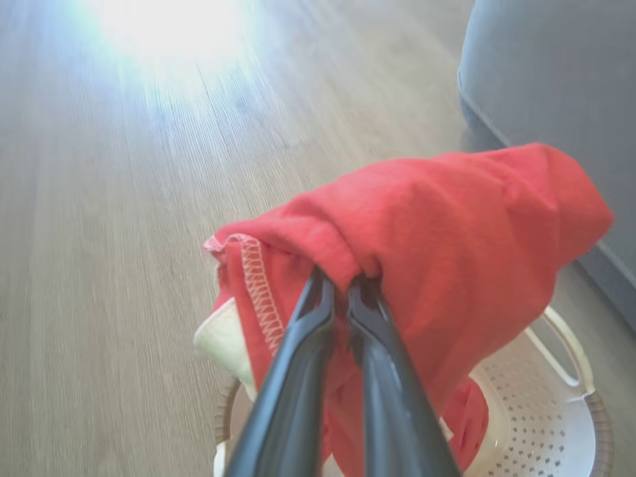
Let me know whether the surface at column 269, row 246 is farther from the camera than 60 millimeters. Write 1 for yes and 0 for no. 1
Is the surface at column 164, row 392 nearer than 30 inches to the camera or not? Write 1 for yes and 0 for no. 1
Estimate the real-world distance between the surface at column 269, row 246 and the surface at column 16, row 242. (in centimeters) I'd say 71.5 centimeters.
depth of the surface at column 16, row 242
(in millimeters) Roughly 607 millimeters from the viewpoint.
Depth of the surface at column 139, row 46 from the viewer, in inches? I'd say 33.8 inches.
